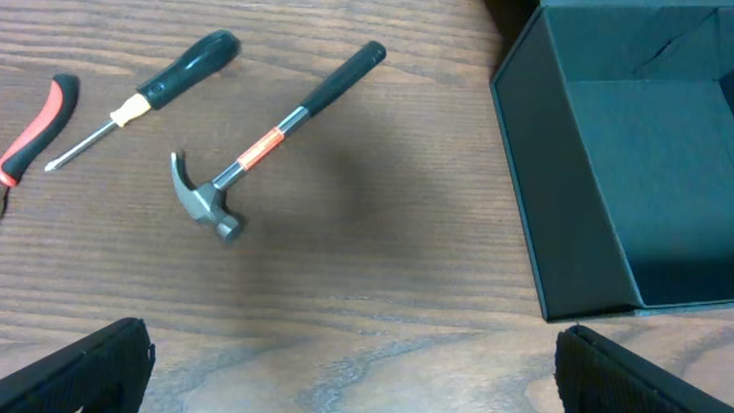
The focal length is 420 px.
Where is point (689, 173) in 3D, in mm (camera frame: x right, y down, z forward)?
(238, -24, 311)

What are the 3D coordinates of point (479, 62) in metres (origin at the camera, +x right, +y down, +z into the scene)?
(0.088, -0.113, 0.326)

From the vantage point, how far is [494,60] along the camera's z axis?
12.92 inches

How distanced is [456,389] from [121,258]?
0.21m

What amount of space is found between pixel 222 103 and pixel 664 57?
12.71 inches

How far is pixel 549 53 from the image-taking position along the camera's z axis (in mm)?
242

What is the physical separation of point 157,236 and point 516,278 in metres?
0.23

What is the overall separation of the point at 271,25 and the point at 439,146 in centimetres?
16.0

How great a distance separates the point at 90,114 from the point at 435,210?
243 millimetres

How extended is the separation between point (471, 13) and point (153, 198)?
283mm

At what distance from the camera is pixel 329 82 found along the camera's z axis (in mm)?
295

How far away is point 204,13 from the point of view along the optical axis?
314 millimetres

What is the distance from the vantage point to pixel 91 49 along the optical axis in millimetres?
293

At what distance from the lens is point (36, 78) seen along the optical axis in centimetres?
28.0

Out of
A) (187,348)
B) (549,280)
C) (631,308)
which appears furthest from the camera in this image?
(549,280)

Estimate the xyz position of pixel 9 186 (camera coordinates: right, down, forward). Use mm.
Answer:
(-223, -12, 251)

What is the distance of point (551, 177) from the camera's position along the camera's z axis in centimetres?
24.9

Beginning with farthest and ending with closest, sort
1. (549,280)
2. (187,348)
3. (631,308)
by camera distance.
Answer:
1. (549,280)
2. (187,348)
3. (631,308)

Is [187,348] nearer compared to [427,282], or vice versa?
[187,348]

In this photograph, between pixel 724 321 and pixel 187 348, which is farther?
pixel 724 321

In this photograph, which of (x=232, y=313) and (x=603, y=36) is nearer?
(x=232, y=313)

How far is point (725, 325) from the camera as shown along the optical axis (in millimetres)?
277

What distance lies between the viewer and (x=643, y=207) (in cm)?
29.8
